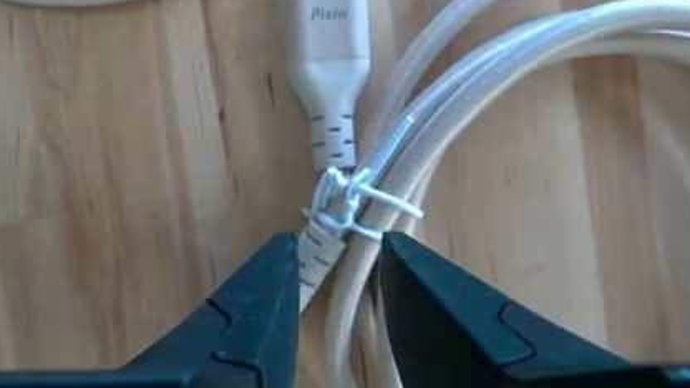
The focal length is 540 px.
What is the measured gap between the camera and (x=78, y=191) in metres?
0.13

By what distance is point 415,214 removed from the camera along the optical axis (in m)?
0.12

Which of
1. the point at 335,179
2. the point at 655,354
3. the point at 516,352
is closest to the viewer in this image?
the point at 516,352

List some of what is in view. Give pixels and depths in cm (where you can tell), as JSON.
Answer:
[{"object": "white plug", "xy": [325, 19], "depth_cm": 12.3}, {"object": "coiled white USB cable", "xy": [551, 43]}]

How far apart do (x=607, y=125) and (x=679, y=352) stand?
0.209 feet

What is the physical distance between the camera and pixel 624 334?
150 millimetres

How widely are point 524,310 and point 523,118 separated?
7.8 centimetres

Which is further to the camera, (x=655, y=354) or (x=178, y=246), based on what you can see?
(x=655, y=354)

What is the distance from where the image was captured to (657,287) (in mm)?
150

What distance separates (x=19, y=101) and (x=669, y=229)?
0.17 meters

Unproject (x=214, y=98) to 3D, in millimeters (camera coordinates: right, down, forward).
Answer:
(-32, -24, 129)

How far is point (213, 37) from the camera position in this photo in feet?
0.42

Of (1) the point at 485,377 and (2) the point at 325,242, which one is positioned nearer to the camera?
(1) the point at 485,377

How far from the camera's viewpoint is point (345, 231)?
0.12m

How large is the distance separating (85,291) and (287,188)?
0.185 ft

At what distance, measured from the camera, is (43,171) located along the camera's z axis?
4.91 inches

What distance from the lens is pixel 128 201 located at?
0.13 m

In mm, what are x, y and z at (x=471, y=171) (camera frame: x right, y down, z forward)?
(32, -6, 141)
